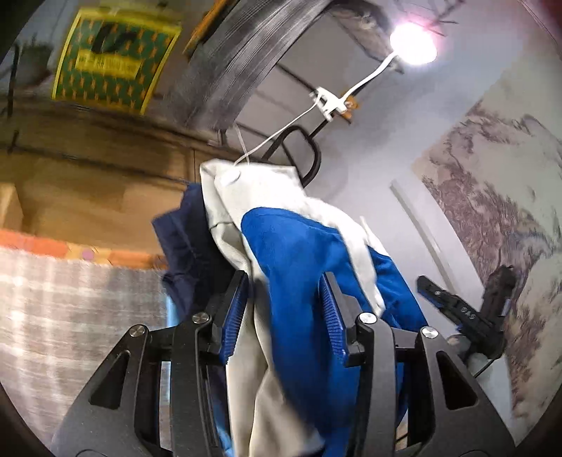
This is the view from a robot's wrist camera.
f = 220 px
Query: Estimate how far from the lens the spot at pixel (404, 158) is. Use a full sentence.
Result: The distance between the lens and the spot at pixel (404, 158) is 0.903 m.
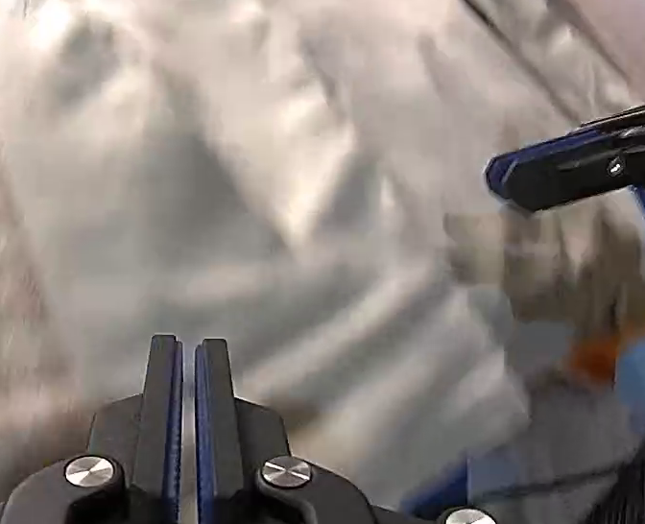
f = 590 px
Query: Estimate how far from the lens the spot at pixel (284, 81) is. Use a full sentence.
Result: The distance between the lens and the spot at pixel (284, 81) is 0.286 m.
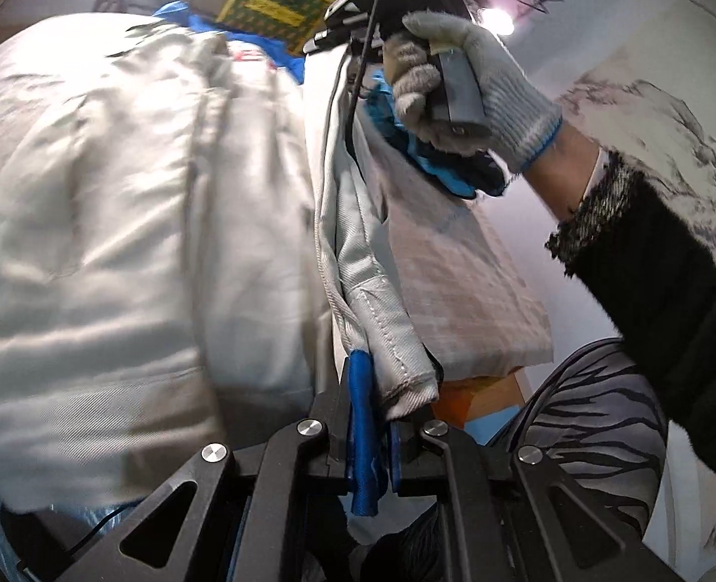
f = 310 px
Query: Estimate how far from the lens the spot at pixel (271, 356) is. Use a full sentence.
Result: The distance between the lens and the spot at pixel (271, 356) is 0.161 m.
